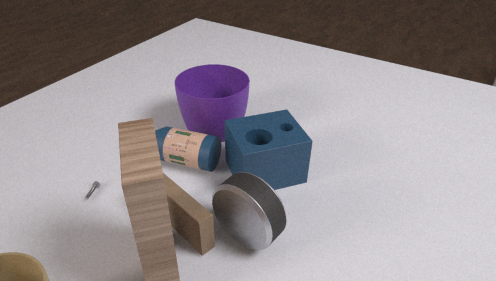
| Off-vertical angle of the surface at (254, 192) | 73° |
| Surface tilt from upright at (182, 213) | 1° |
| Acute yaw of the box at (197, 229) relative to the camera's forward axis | 45° |
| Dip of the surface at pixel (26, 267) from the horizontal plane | 88° |
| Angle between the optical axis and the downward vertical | 54° |
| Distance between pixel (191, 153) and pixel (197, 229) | 137 mm |
